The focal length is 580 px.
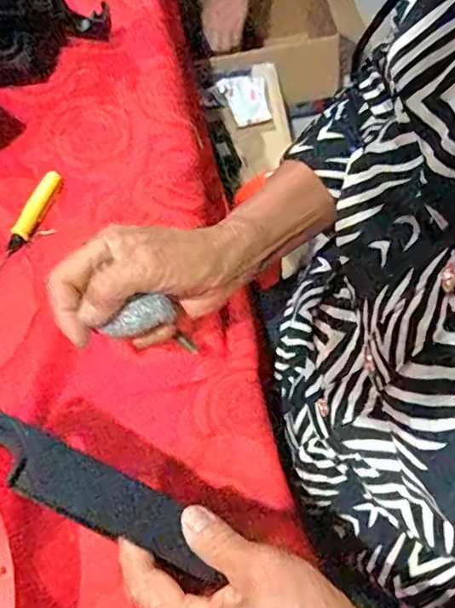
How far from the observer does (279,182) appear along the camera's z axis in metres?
0.395

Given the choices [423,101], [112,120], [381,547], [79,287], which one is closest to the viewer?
[423,101]

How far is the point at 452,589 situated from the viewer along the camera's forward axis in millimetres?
372

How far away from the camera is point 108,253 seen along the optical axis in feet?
1.139

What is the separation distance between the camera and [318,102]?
1.167m

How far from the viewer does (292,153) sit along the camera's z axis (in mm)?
409

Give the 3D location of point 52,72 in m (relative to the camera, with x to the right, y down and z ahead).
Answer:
(-0.175, -0.231, 0.588)

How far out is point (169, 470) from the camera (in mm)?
396

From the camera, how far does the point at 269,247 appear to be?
381 mm

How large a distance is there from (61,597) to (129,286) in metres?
0.201

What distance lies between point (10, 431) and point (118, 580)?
0.125 m

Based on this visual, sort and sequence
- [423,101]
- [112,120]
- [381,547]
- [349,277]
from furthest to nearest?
1. [112,120]
2. [381,547]
3. [349,277]
4. [423,101]

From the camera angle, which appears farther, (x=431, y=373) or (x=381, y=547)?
(x=381, y=547)

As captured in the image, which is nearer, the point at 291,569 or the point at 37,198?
the point at 291,569

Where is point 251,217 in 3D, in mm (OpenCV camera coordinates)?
(16, -55, 373)

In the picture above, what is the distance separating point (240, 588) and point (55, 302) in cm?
18.4

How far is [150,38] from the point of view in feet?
2.020

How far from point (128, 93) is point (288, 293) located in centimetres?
25.5

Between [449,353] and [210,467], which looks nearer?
[449,353]

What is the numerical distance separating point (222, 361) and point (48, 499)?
164mm

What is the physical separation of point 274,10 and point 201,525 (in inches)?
46.83

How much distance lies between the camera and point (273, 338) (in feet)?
1.781

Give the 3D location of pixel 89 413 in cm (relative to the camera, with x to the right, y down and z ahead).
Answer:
(-9.9, 7.8, 42.0)
